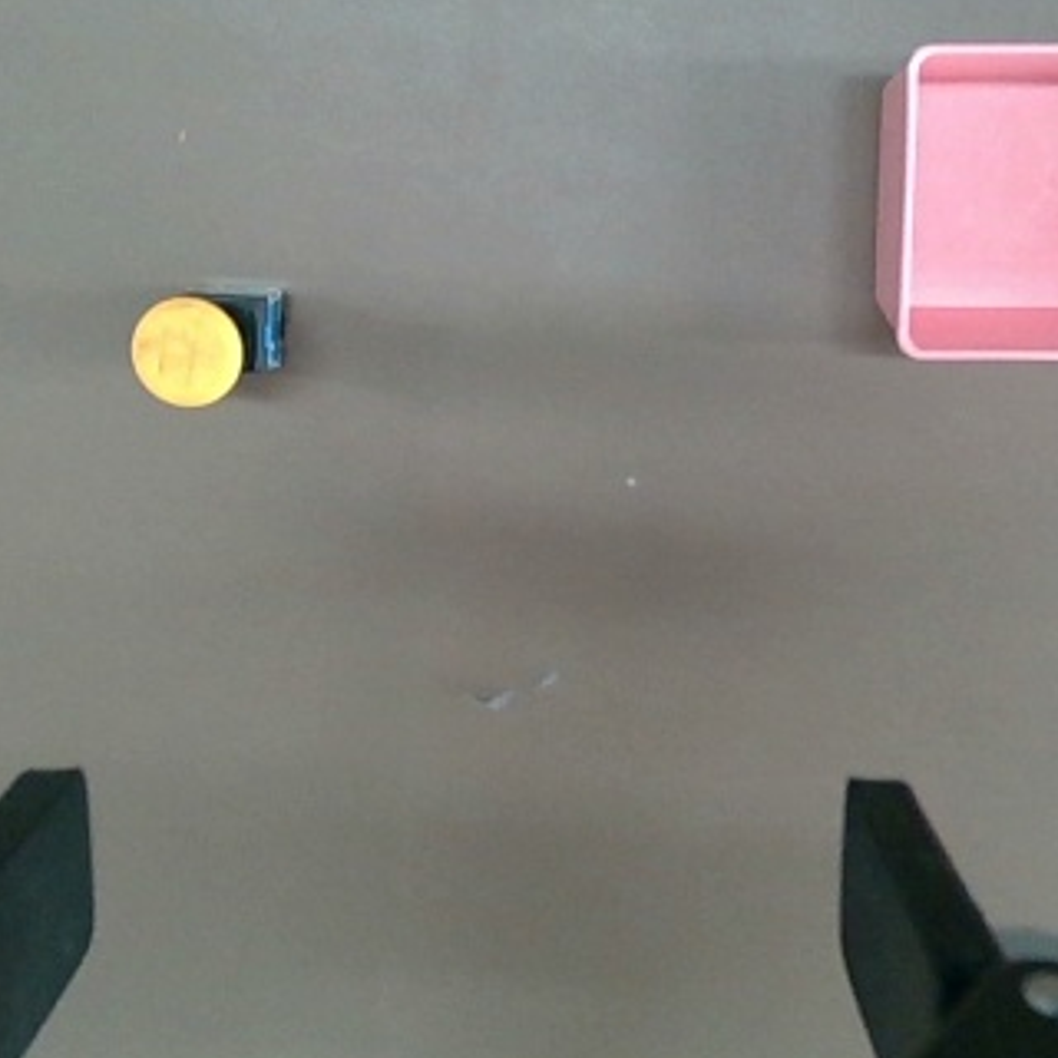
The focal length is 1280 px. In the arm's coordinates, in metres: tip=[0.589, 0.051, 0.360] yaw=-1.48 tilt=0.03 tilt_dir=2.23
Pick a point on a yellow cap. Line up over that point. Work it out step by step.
Yellow cap: at (183, 348)
Where the gripper would land: (548, 375)
Gap right in the picture ≈ -0.125 m
Gap up in the picture ≈ 0.024 m
Picture right, in the arm's axes = (cos(yaw), sin(yaw)) = (cos(-1.48), sin(-1.48)) = (0.091, -0.996)
Picture up, in the arm's axes = (-sin(yaw), cos(yaw)) = (0.996, 0.091)
Move = gap right × picture right + gap up × picture up = -0.125 × (0.091, -0.996) + 0.024 × (0.996, 0.091) = (0.013, 0.127) m
Target = tip + move = (0.589, 0.051) + (0.013, 0.127) = (0.602, 0.178) m
Length of the move = √(0.013² + 0.127²) = 0.128 m
Lined up before the move (within 0.02 m)? 0.128 ≥ 0.02, so no
